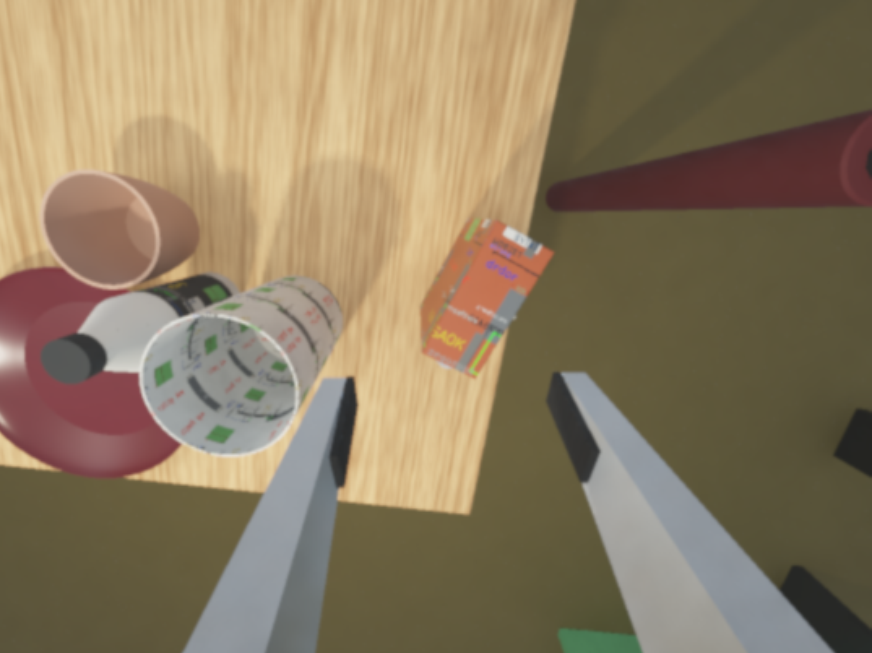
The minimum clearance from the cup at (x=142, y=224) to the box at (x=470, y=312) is 0.226 m.
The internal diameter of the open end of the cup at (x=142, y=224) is 0.089 m.
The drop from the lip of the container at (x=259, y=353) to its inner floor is 0.155 m.
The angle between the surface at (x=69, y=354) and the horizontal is 0°.
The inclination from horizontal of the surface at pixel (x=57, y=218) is 88°.
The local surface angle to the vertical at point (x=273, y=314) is 1°.
